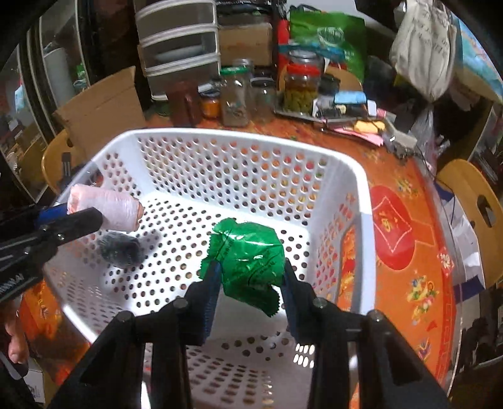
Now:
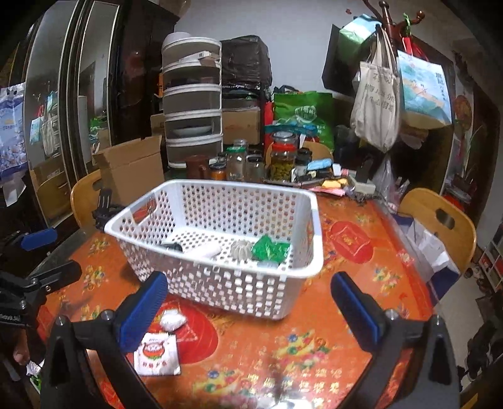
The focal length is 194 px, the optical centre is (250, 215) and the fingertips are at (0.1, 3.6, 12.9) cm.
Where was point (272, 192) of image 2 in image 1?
[283, 150]
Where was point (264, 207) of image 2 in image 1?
[267, 173]
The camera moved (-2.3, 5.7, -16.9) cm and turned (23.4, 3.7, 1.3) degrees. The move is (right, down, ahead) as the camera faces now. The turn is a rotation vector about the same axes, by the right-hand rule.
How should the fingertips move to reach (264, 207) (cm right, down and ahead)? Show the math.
Same point in image 1: (267, 173)
Lens distortion: small
With the camera's turn undone = (267, 173) rotated by (-23.4, -3.7, -1.3) degrees = (254, 253)
Parallax in y = 253 - 207 = 46 px
Pixels from centre = 253 - 215 = 38 px
Depth = (focal length · move down - pixels from centre · move ahead) / parallax = (194 · 5.7 - 38 · (-16.9)) / 46 = (1105.8 - (-642.2)) / 46 = 1748 / 46 = 38.0 cm
Right of the camera = (x - centre x) · depth / focal length = (264 - 250) · 38.0 / 194 = 2.7 cm
Down from the camera = (y - centre y) · depth / focal length = (207 - 215) · 38.0 / 194 = -1.6 cm
Offset = (right, down, depth) - fingertips = (2.7, -1.6, 38.0) - (0.1, 3.6, 12.9) = (2.6, -5.2, 25.1) cm
Between the fingers? no
